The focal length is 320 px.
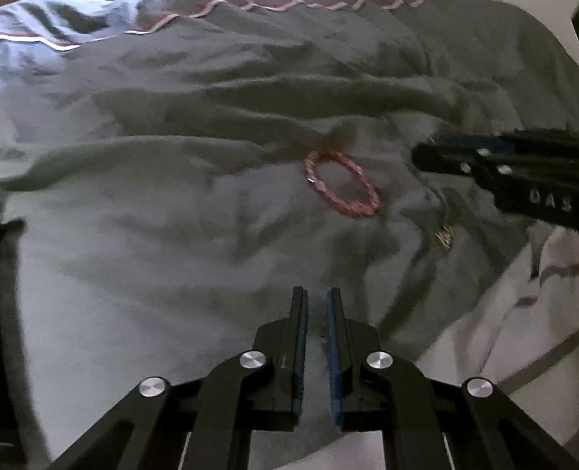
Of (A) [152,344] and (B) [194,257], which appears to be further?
(B) [194,257]

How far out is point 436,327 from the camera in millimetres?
179

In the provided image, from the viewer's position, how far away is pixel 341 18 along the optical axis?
0.398 m

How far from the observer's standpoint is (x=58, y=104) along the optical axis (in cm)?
24.2

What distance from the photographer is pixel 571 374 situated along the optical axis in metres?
0.112

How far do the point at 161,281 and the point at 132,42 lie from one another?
317mm

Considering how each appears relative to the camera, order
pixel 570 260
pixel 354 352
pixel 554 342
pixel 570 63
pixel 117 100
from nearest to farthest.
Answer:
1. pixel 354 352
2. pixel 554 342
3. pixel 570 260
4. pixel 117 100
5. pixel 570 63

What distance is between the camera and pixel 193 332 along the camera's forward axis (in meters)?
0.159

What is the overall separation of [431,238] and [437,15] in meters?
0.528

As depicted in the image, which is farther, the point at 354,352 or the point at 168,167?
the point at 168,167

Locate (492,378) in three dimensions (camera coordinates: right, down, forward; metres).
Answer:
(0.106, 0.078, 0.133)

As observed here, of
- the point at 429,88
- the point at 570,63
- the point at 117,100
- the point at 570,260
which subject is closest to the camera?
the point at 570,260

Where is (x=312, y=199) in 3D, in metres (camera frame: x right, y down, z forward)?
(0.016, -0.024, 0.221)

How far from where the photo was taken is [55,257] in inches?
6.48

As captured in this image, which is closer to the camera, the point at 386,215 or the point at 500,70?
the point at 386,215

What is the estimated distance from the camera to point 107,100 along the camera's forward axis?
8.58 inches

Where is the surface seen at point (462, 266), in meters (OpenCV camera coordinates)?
(0.124, 0.024, 0.207)

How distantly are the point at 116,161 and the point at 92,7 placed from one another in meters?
0.379

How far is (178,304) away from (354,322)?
0.346 feet

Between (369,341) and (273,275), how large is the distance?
0.330 feet

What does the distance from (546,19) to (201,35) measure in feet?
2.373

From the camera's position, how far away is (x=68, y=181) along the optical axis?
18.9cm

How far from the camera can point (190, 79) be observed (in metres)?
0.252
